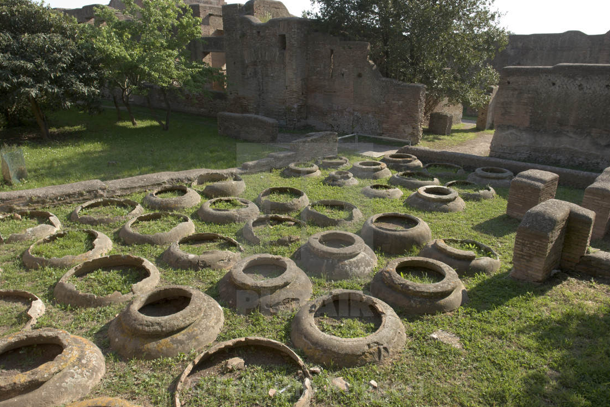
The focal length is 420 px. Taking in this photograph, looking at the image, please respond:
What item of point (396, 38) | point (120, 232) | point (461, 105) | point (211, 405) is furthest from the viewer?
point (461, 105)

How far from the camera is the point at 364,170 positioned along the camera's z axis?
9.44 meters

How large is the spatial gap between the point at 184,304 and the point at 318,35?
12.6m

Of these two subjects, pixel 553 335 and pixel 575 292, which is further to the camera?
pixel 575 292

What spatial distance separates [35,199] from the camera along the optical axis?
289 inches

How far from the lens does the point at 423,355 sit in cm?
392

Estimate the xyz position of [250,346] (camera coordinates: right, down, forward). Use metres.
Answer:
(-0.52, 1.38, 4.03)

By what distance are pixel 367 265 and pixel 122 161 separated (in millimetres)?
7774

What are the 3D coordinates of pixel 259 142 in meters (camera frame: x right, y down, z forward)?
(-1.45, -1.95, 13.31)

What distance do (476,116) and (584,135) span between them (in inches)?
366

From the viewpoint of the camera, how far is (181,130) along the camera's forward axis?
48.9 ft

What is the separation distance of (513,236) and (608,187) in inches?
64.2

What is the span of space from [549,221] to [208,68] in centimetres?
1207

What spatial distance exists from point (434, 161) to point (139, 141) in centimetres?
892

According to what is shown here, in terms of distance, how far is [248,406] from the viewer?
332 cm

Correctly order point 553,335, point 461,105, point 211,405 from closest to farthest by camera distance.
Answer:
point 211,405
point 553,335
point 461,105

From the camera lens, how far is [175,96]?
62.9 feet

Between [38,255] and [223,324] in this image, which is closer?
[223,324]

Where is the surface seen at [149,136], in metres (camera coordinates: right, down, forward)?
(-5.14, -2.21, 13.80)

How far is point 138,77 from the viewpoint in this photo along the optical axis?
1374cm

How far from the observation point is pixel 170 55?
13.1 metres

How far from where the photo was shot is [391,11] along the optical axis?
43.3 ft

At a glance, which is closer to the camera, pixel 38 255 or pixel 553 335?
pixel 553 335
